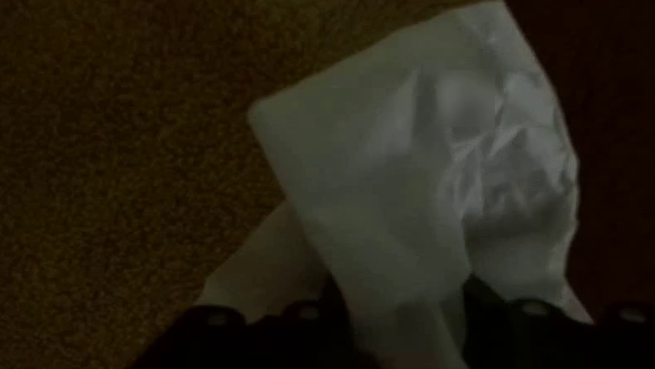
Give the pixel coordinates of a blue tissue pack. I can't tell, because I don't see any blue tissue pack.
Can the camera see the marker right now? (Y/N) N
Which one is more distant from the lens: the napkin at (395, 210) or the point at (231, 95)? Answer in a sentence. Depth comparison of the napkin at (395, 210) and the point at (231, 95): the farther is the point at (231, 95).
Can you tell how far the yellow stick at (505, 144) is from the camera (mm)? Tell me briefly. I don't see any yellow stick in this image.
